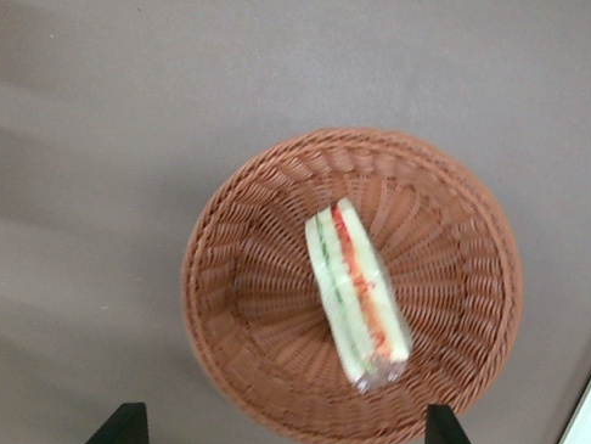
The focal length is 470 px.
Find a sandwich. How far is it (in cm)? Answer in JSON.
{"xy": [356, 292], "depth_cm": 36.2}
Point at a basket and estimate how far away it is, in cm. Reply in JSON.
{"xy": [249, 326], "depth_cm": 46.0}
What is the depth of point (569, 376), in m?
0.48
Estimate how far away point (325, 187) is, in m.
0.42
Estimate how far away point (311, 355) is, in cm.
46.7
